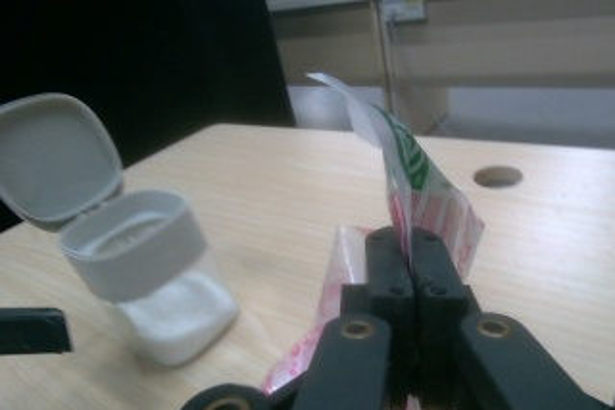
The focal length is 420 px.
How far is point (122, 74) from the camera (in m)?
1.04
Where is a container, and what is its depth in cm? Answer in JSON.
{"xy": [43, 153], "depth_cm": 27.3}
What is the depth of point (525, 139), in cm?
197.5
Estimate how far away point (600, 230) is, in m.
0.34
